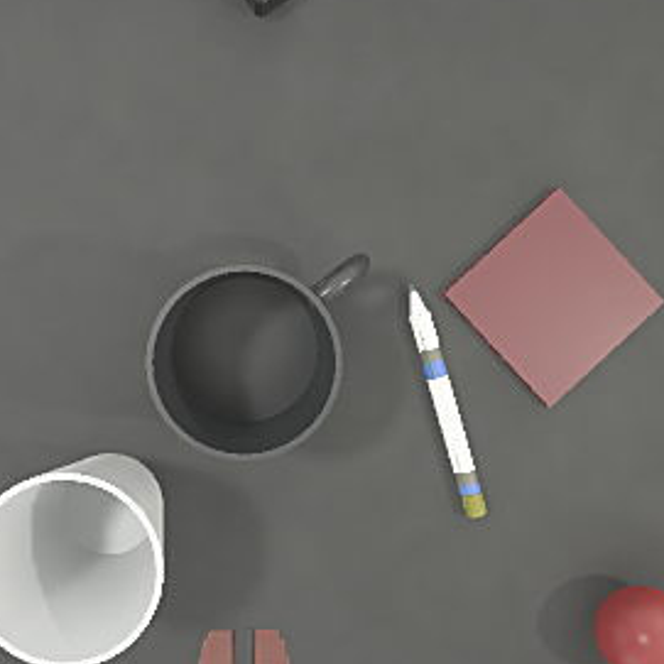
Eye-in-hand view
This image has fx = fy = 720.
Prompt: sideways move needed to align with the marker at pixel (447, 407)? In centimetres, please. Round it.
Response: Right 12 centimetres.

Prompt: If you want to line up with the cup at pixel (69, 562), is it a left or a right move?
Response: Left.

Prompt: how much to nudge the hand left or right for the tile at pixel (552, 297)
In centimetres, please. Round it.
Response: Right 18 centimetres.

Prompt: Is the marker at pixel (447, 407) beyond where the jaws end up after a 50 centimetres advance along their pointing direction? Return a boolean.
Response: False

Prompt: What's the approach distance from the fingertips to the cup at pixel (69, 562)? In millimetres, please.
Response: About 216 millimetres.

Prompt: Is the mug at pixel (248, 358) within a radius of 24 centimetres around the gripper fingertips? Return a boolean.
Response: False

